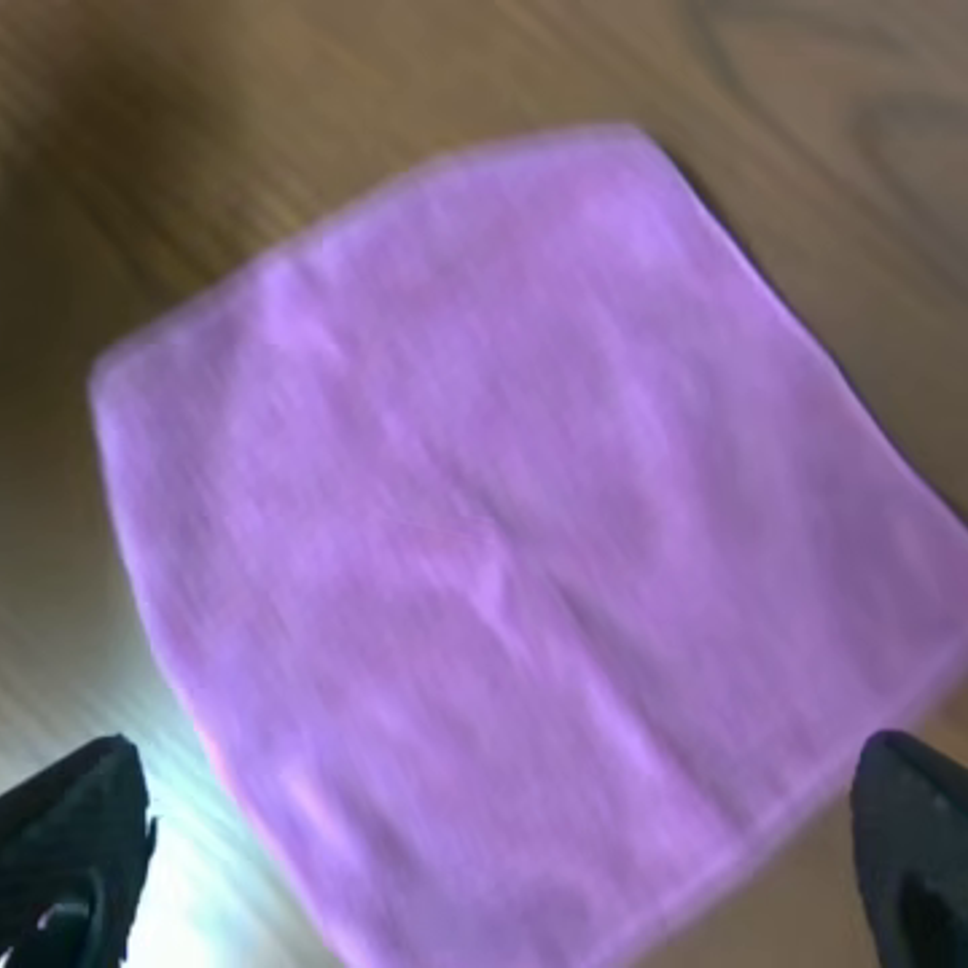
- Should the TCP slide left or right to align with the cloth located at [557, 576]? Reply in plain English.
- Confirmed: right.
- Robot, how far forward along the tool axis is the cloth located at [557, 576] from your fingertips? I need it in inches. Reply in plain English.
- That'd be 9.2 inches.
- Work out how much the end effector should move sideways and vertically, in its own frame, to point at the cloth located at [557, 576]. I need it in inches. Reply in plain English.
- Go 1.1 inches to the right and 4.3 inches down.
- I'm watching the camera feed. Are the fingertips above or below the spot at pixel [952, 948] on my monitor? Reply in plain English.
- The fingertips appear above the spot at pixel [952, 948] in the picture.
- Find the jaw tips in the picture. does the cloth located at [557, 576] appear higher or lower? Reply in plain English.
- The cloth located at [557, 576] is higher in the picture.
